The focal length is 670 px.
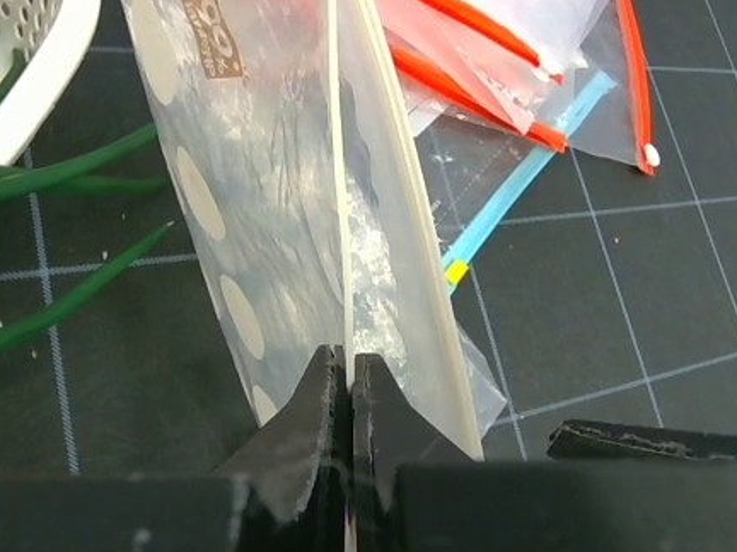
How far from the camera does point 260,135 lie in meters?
0.155

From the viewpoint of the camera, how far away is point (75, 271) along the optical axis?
28.0cm

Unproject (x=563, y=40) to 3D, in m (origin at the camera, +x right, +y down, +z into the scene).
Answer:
(0.129, -0.156, 0.444)

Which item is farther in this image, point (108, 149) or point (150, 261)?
point (150, 261)

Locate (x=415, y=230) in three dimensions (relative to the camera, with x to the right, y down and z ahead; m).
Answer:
(0.009, -0.009, 0.129)

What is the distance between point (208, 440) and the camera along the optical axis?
0.282 m

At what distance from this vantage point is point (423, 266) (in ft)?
0.427

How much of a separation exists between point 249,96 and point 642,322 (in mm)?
332

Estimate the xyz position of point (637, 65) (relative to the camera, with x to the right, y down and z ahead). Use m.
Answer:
(0.189, -0.148, 0.472)

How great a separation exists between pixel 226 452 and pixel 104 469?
0.160ft

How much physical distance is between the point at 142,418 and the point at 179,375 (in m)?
0.023

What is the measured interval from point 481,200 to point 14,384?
252mm

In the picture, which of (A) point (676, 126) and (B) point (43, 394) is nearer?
(B) point (43, 394)

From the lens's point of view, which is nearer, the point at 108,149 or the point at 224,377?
the point at 108,149

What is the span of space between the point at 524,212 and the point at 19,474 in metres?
0.292

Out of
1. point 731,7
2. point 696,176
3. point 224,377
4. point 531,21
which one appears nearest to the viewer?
point 224,377

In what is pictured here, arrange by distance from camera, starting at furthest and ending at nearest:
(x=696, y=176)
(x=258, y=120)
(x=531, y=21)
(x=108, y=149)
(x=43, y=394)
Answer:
1. (x=696, y=176)
2. (x=531, y=21)
3. (x=43, y=394)
4. (x=108, y=149)
5. (x=258, y=120)

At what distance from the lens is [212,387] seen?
290mm

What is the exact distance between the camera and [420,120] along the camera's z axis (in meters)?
0.379

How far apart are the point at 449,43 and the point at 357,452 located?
342 millimetres

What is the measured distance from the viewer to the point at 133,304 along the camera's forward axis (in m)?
0.286

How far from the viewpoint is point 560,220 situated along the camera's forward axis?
1.340ft

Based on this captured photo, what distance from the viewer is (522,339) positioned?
369mm
